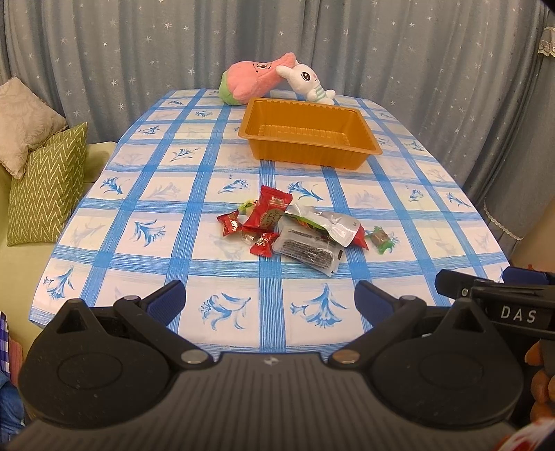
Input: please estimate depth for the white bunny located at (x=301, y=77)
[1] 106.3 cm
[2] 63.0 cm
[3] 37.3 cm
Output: 2
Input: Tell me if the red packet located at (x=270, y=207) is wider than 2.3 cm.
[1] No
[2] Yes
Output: 2
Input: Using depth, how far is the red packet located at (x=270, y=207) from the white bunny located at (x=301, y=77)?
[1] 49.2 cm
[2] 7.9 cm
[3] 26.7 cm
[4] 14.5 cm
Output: 1
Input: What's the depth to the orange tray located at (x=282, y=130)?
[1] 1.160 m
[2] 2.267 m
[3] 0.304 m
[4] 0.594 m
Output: 4
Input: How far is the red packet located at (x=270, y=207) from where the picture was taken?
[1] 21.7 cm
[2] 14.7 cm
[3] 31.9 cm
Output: 3
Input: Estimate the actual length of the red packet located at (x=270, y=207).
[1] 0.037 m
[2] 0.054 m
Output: 2
